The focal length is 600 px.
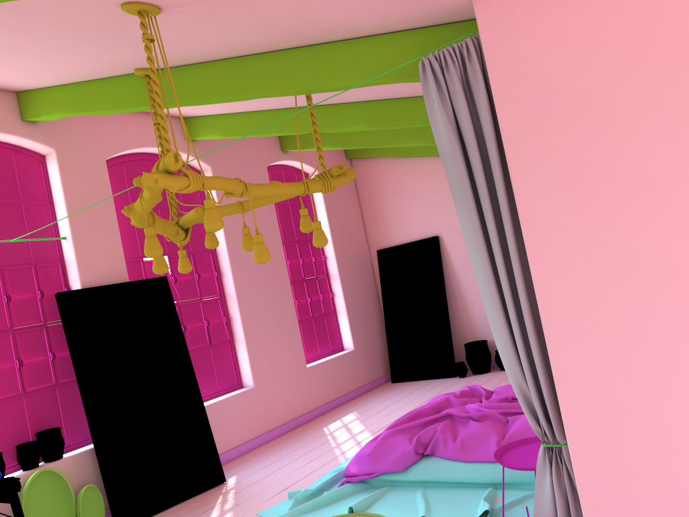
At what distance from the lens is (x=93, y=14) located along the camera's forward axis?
125 inches

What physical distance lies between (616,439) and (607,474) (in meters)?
0.17

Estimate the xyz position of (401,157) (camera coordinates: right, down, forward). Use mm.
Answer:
(934, -1765, 9799)

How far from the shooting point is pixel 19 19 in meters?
3.28

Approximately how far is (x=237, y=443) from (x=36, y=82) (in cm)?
438

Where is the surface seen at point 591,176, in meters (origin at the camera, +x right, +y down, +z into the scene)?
(1.07, -0.39, 2.59)

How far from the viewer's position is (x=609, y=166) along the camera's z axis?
8.34 ft

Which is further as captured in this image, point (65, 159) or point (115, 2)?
point (65, 159)

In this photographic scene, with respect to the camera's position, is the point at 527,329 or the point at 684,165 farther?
the point at 527,329

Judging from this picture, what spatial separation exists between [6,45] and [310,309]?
5784 mm

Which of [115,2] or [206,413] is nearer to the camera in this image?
[115,2]

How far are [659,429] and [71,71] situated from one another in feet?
15.2

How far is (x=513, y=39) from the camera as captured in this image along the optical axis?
2719 mm

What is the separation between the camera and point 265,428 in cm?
747

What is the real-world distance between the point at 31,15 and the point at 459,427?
4.12m

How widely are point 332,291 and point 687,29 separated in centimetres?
745

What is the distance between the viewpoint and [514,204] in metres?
2.98

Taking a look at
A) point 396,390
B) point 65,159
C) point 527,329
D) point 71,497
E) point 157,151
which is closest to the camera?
point 527,329

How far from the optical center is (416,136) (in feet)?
24.9

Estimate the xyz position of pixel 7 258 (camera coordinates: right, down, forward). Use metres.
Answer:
(-3.11, -0.07, 5.49)

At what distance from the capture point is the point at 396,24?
3.28 m

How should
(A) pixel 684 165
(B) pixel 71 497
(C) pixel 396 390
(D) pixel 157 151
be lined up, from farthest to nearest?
(C) pixel 396 390, (D) pixel 157 151, (B) pixel 71 497, (A) pixel 684 165

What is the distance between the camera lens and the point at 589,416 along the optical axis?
2676 mm
